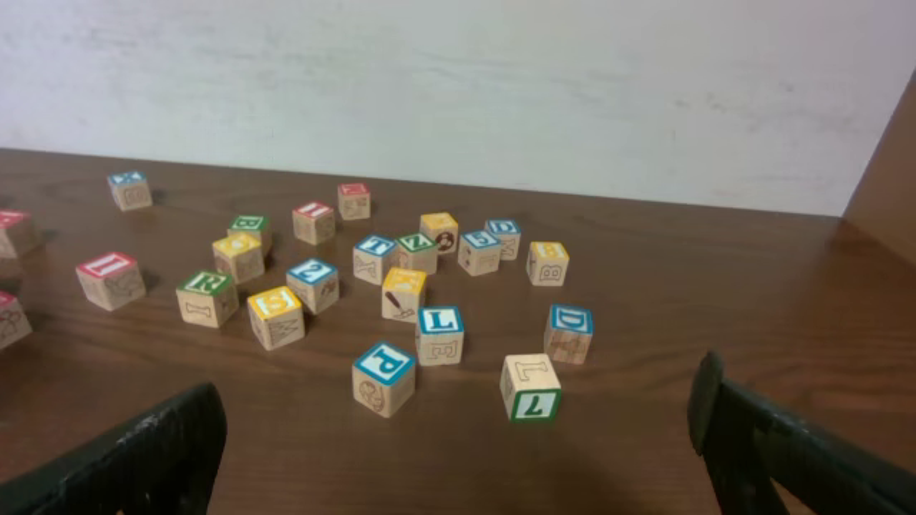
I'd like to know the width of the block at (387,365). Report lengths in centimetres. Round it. Best guess: 4 cm.
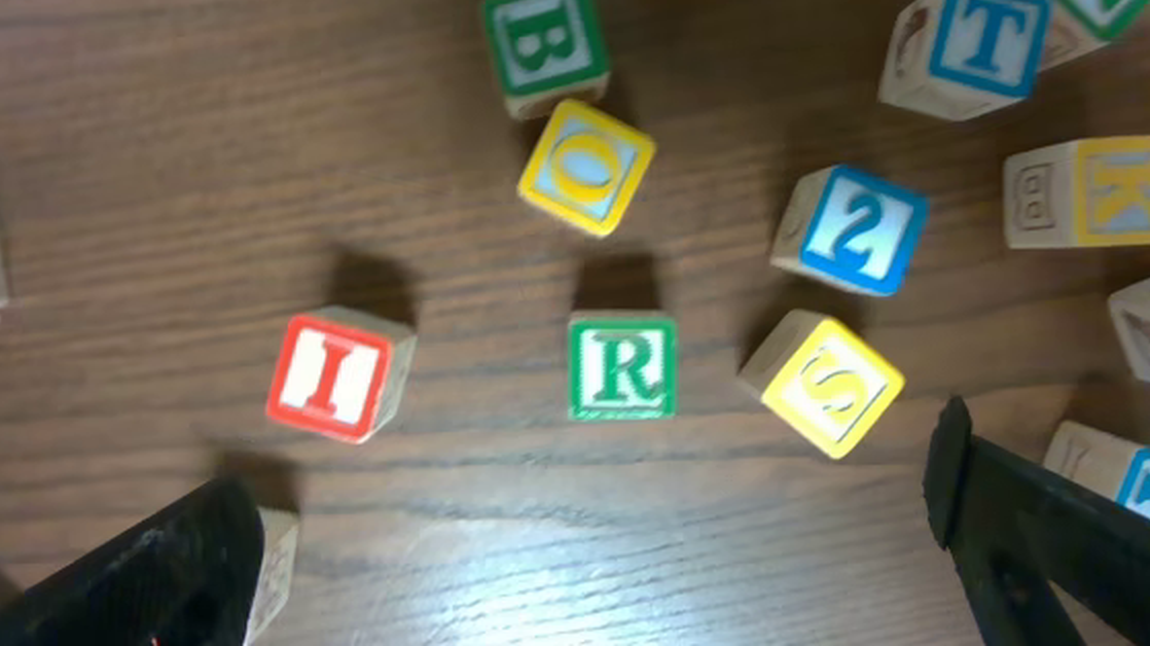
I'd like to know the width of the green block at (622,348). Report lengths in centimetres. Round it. Best guess: 3 cm.
